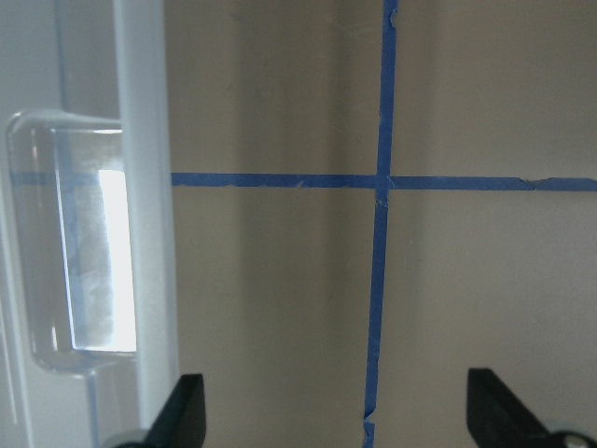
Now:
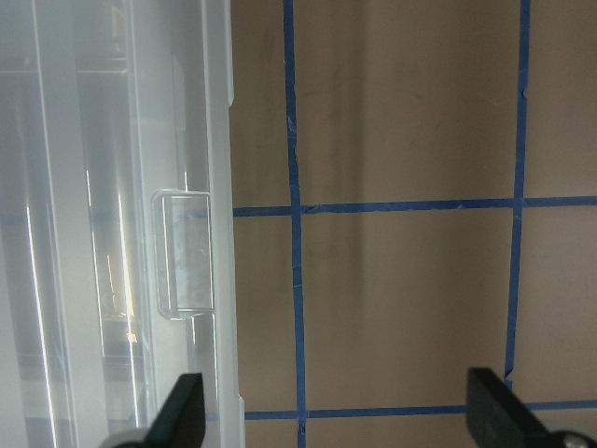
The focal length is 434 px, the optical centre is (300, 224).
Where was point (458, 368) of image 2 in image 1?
[301, 403]
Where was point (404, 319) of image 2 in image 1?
[225, 336]
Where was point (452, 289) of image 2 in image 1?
[291, 299]
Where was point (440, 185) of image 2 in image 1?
[272, 151]
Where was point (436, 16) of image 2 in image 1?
out of view
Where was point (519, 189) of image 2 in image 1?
[383, 163]
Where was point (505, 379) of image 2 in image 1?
[364, 421]
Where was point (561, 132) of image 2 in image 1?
[445, 81]
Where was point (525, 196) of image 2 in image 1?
[392, 173]
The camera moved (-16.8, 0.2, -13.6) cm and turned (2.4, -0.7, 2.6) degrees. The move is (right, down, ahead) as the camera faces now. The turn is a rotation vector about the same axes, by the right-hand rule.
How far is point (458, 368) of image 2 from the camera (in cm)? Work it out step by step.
In image 1: (301, 403)
Lens distortion: small
With the camera's turn undone = (301, 403) rotated by (-2.4, 0.7, -2.6) degrees = (315, 424)
Parallax in x = 315 - 458 = -143 px
Pixels from centre = 315 - 300 = 15 px
Depth = (focal length * move right - pixels from centre * move ahead) / parallax = (434 * (-16.8) - 15 * (-13.6)) / (-143) = (-7291.2 - (-204)) / (-143) = -7087.2 / (-143) = 49.6 cm
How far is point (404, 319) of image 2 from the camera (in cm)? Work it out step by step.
In image 1: (225, 336)
Lens distortion: small
With the camera's turn undone = (225, 336) rotated by (-2.4, 0.7, -2.6) degrees = (235, 359)
Parallax in x = 235 - 404 = -169 px
Pixels from centre = 235 - 300 = -65 px
Depth = (focal length * move right - pixels from centre * move ahead) / parallax = (434 * (-16.8) - (-65) * (-13.6)) / (-169) = (-7291.2 - 884) / (-169) = -8175.2 / (-169) = 48.4 cm
